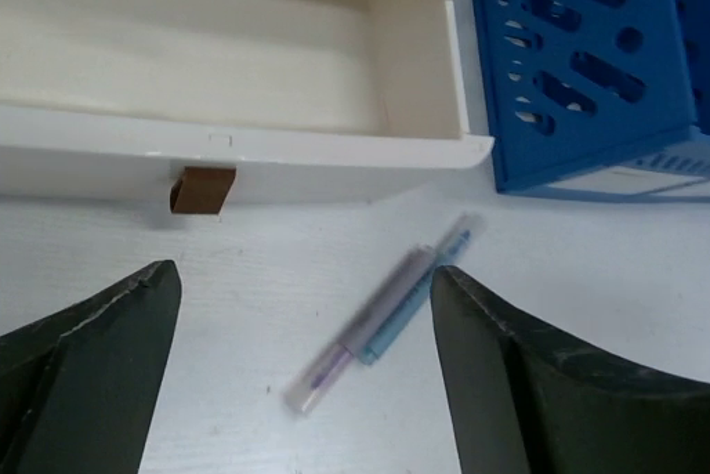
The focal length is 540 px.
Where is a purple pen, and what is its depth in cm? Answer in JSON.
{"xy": [312, 383], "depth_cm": 27.7}
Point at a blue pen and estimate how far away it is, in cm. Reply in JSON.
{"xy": [453, 243], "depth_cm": 32.9}
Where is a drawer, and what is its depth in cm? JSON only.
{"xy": [79, 58], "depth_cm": 25.6}
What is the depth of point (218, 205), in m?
0.231
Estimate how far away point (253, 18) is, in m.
0.301
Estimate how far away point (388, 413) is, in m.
0.294
